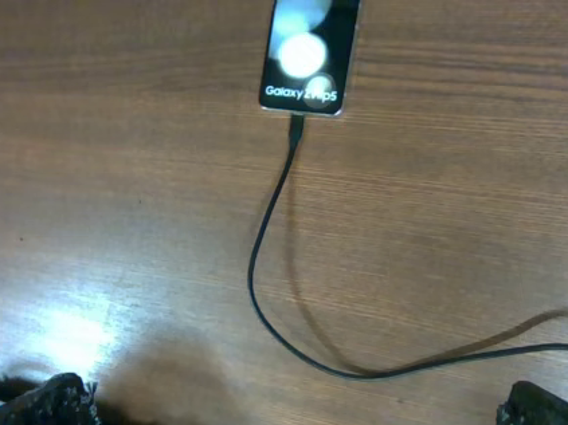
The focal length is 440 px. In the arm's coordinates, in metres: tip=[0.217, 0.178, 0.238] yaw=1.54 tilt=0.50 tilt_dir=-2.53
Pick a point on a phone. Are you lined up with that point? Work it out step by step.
Phone: pixel (313, 24)
Spot straight below the gripper: (403, 277)
Offset right in the image ~ -0.071 m
Offset up in the image ~ 0.194 m
Image right, in the arm's axes = (cos(yaw), sin(yaw)) = (cos(1.54), sin(1.54)) = (0.031, 1.000)
Image up, in the arm's axes = (-sin(yaw), cos(yaw)) = (-1.000, 0.031)
Move = offset right * image right + offset up * image up = -0.071 * (0.031, 1.000) + 0.194 * (-1.000, 0.031) = (-0.196, -0.065) m
Goal = tip + move = (0.217, 0.178) + (-0.196, -0.065) = (0.021, 0.113) m
Length of the move = sqrt((-0.196)**2 + (-0.065)**2) = 0.206 m
Lined up (within 0.02 m)? 0.206 >= 0.02, so no
